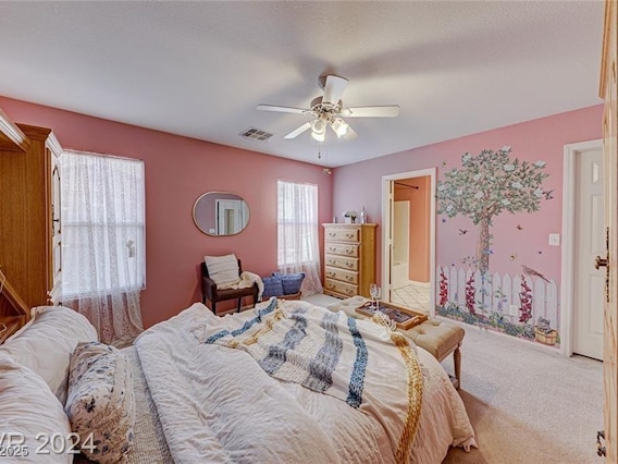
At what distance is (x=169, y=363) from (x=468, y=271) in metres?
3.45

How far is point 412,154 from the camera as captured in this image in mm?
4013

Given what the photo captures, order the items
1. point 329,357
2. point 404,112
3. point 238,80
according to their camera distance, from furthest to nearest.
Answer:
point 404,112
point 238,80
point 329,357

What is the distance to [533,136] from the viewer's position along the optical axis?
9.43ft

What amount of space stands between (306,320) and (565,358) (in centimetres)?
274

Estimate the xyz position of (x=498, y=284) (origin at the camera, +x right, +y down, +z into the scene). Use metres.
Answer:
(2.27, 0.63, 3.16)

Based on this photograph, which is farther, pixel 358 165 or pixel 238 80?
pixel 358 165

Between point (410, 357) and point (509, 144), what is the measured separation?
115 inches

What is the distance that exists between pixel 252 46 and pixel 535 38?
1759mm

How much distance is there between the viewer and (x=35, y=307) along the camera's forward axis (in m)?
1.68

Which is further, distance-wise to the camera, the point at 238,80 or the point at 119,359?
the point at 238,80

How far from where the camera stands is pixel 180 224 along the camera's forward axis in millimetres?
3562

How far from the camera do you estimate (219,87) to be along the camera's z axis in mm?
2249

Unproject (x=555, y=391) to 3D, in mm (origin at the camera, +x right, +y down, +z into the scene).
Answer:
(1974, 1274, 2103)

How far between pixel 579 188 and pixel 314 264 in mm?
3653

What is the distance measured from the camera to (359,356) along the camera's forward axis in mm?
1470

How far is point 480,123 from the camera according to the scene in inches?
117

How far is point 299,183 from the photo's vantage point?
4.79 metres

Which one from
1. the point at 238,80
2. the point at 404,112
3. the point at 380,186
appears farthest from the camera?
the point at 380,186

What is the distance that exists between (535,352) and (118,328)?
450 cm

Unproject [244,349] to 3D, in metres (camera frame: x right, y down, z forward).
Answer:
(-0.36, 0.66, 1.53)

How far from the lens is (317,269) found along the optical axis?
502 cm

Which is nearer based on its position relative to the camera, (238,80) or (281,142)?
(238,80)
